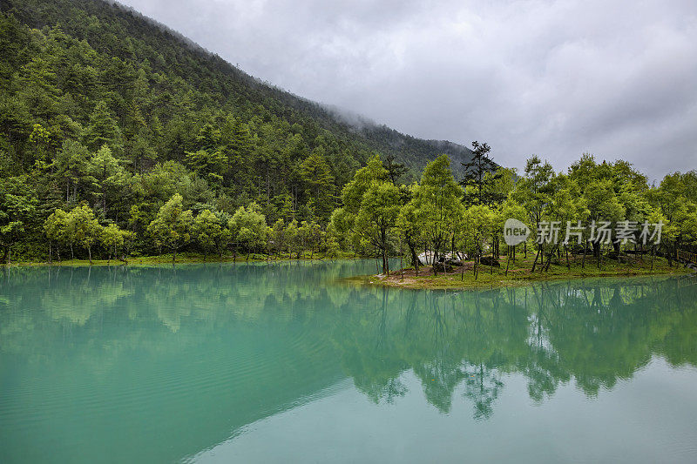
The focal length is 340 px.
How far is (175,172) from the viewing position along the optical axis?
7025 centimetres

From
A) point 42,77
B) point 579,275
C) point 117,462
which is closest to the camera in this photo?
point 117,462

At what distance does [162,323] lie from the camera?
16641 mm

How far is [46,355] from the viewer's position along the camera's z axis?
1184 cm

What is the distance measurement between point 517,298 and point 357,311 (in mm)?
13105

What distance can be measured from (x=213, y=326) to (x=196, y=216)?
170ft

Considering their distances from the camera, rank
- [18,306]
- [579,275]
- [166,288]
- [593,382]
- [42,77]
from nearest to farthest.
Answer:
[593,382], [18,306], [166,288], [579,275], [42,77]

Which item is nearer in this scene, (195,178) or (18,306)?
(18,306)

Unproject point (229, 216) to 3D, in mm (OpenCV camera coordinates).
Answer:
(-21942, -2893, 62438)

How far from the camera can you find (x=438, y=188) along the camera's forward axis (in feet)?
105

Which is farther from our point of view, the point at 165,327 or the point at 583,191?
the point at 583,191

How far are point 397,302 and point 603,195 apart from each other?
2891 centimetres

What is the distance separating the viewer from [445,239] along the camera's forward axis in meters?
33.7

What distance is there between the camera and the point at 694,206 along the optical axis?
140ft

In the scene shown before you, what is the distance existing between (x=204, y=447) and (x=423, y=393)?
18.6 feet

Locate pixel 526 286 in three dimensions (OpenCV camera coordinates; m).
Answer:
(16.09, 4.96, 30.56)

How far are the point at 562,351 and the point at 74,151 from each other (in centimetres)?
6832

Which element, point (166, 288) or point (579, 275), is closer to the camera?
point (166, 288)

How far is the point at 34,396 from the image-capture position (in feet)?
28.7

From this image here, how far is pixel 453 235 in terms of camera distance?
109 ft

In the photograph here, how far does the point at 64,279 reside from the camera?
32.4 m

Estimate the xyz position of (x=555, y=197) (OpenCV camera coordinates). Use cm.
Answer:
(2081, -350, 3403)

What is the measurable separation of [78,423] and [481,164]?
47.0 m
